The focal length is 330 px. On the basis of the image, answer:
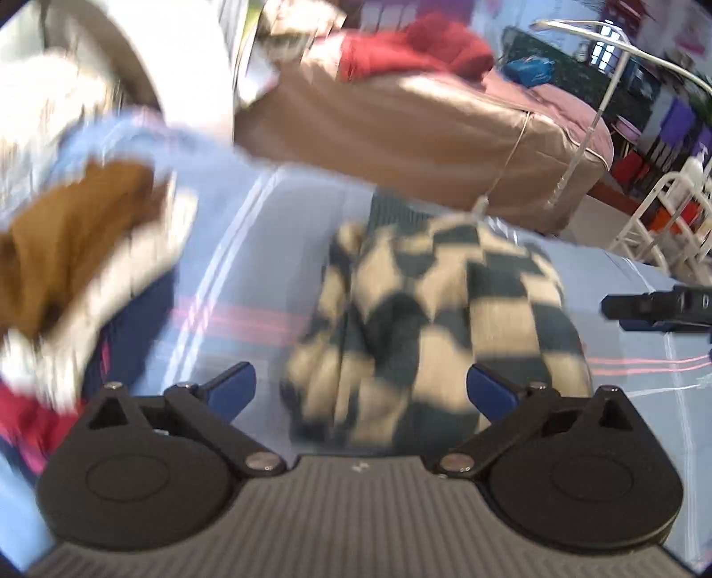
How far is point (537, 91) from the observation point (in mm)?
1047

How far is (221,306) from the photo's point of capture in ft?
0.961

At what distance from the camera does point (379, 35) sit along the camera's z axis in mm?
930

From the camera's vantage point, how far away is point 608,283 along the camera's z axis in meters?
0.425

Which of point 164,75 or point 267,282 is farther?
point 164,75

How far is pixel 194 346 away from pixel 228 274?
0.270 ft

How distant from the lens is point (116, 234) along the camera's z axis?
209 mm

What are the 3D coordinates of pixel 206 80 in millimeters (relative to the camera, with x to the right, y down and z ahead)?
(-336, -458, 568)

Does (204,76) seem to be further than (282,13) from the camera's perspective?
No

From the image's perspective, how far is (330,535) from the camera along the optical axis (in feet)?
0.136

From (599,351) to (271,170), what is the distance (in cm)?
49.9

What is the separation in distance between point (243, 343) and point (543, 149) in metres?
1.096

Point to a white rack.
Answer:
(667, 214)

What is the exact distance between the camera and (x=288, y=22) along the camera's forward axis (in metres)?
0.683

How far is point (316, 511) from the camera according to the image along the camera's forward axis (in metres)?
0.047

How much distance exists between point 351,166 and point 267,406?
38.48 inches

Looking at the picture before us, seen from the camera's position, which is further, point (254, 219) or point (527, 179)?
point (527, 179)

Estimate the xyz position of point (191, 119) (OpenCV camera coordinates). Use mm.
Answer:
(-344, -346, 552)
